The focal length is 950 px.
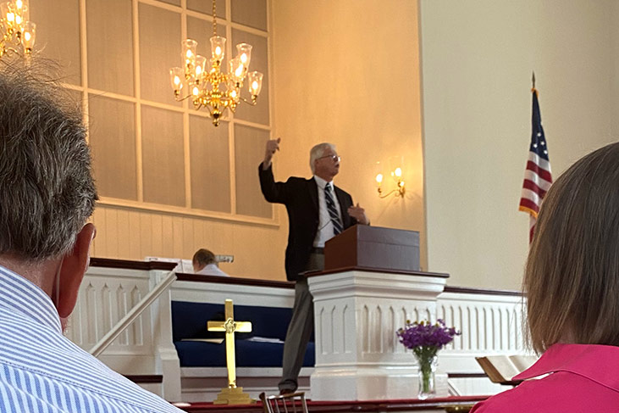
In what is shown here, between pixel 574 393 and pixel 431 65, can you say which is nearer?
pixel 574 393

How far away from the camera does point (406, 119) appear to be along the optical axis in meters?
10.9

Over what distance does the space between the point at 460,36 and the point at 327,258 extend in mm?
5502

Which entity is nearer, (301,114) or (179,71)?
(179,71)

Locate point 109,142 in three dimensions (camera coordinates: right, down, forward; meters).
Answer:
(-2.34, -0.75, 11.16)

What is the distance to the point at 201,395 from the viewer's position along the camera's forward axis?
759 centimetres

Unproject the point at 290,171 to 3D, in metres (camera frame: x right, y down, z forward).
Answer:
(-0.26, -0.46, 12.57)

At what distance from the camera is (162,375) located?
696 cm

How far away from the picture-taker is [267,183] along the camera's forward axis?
713 cm

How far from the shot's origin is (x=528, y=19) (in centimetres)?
1184

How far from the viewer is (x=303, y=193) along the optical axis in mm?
7188

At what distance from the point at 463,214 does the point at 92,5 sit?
4996 millimetres

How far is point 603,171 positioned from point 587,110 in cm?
1151

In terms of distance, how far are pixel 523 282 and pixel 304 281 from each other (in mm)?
5278

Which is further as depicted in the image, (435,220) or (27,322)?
(435,220)

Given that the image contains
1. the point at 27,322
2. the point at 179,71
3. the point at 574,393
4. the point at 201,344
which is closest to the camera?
the point at 27,322

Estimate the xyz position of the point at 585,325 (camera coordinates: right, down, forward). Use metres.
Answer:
(0.32, 0.14, 1.10)

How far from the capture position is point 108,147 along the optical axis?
11.2 m

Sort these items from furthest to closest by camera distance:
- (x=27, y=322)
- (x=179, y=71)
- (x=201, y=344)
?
(x=179, y=71)
(x=201, y=344)
(x=27, y=322)

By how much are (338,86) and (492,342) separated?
4.64 m

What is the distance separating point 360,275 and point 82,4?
658cm

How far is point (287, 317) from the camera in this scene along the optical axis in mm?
8619

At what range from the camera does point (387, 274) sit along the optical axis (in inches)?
243
